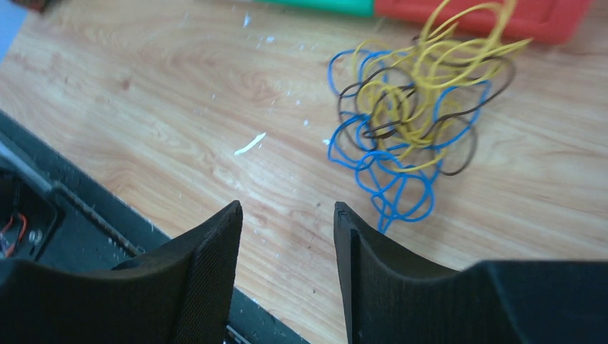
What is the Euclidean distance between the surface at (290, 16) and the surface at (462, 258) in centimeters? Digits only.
25.4
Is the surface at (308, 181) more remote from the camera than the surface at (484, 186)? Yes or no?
Yes
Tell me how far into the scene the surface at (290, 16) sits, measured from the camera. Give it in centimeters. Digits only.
29.5
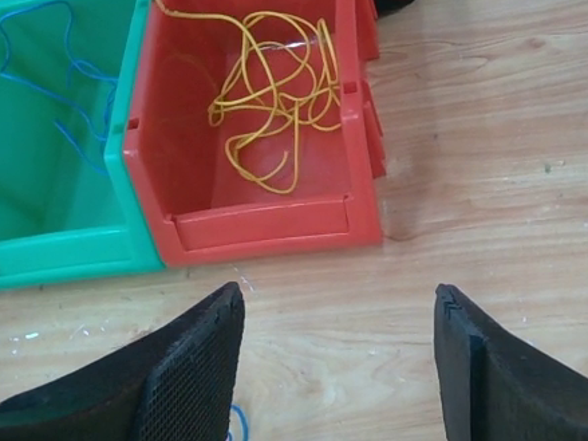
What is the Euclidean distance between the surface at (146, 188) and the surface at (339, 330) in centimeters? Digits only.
12.2
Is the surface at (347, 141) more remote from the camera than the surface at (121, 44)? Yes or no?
No
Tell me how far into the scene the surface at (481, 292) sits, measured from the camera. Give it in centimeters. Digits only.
28.4
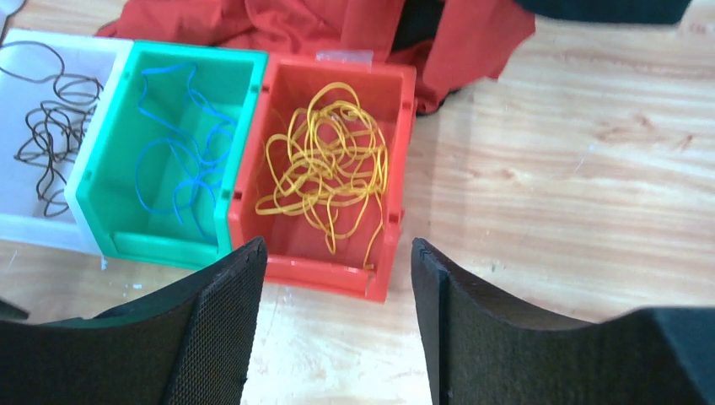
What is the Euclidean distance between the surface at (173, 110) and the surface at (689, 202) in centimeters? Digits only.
48.1
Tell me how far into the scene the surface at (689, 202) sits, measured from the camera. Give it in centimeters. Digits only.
31.5
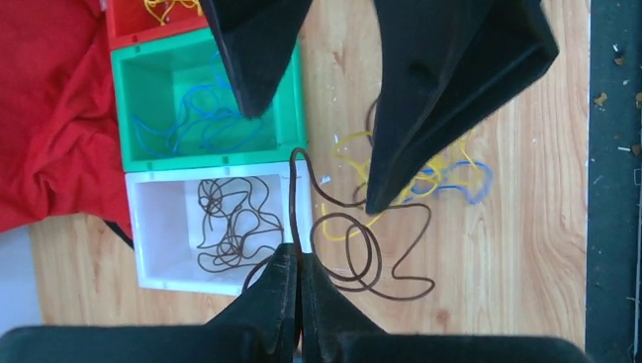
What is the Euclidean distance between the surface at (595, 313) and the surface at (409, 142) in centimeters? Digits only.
34.3
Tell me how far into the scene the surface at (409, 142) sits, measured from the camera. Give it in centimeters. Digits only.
12.8
